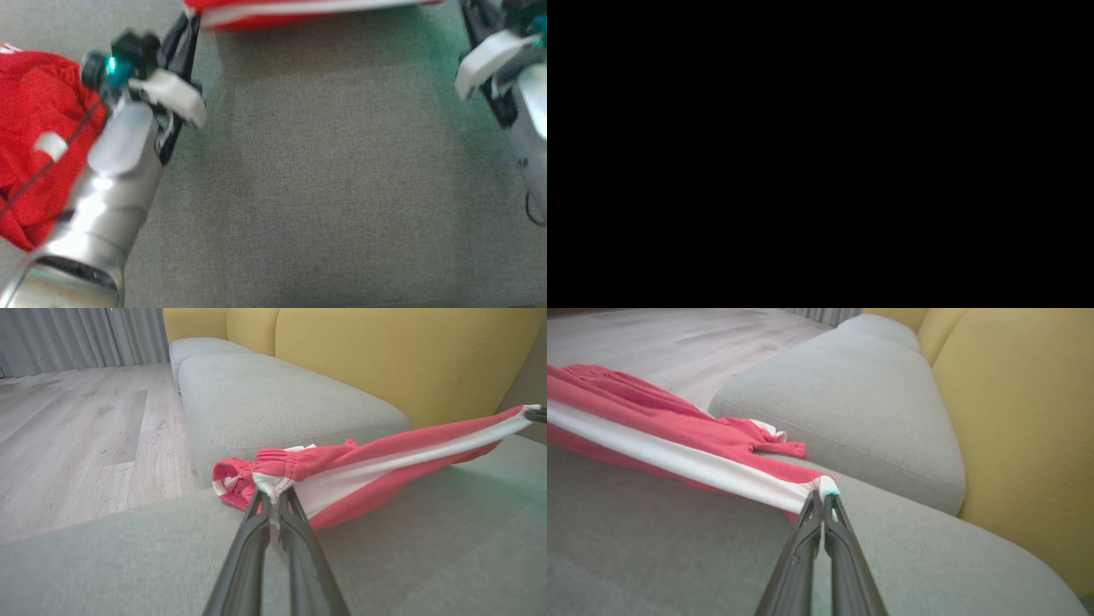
### What's the z-distance of the pale wooden floor at (85, 415) from the camera?
1. 1.33 metres 2. 2.02 metres
1. 1.33 metres

### Which is more close to camera, the yellow padded backrest at (384, 351) or the spot at (275, 419)?
1. the spot at (275, 419) 2. the yellow padded backrest at (384, 351)
1. the spot at (275, 419)

### Compared with the spot at (100, 464), is the spot at (371, 524) farther from the camera?
1. No 2. Yes
1. No

### the spot at (55, 377) vs the spot at (130, 348), which is further away
1. the spot at (130, 348) 2. the spot at (55, 377)
1. the spot at (130, 348)

### Camera-to-spot at (134, 353) range?
1. 1.22 metres 2. 0.56 metres 3. 2.64 metres 4. 0.26 metres
3. 2.64 metres

